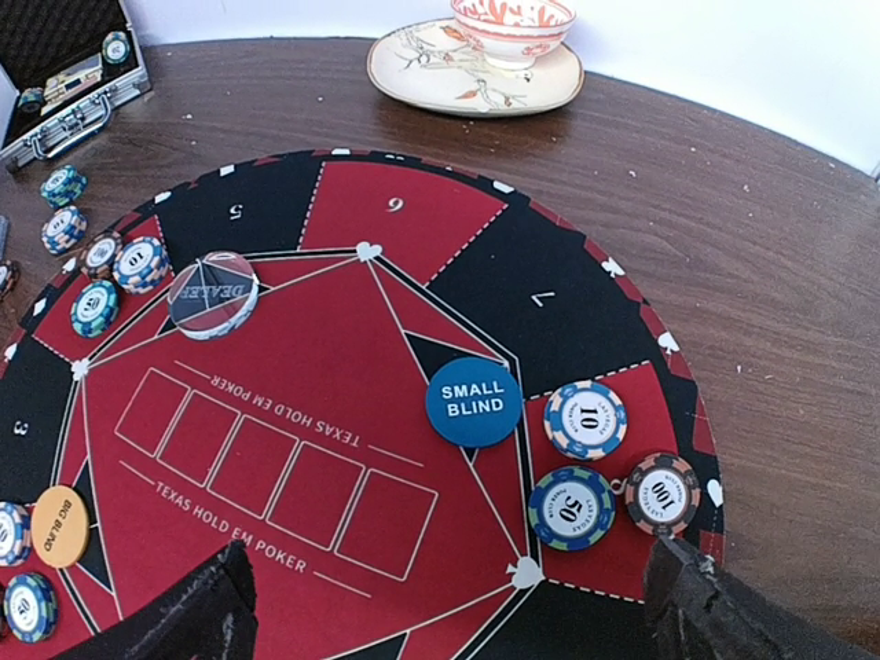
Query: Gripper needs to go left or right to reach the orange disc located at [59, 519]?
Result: I'm going with left.
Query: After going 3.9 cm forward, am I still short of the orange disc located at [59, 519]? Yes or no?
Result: yes
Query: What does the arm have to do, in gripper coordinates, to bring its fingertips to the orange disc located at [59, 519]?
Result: The gripper should go 22.1 cm to the left, 8.7 cm down and 6.2 cm forward.
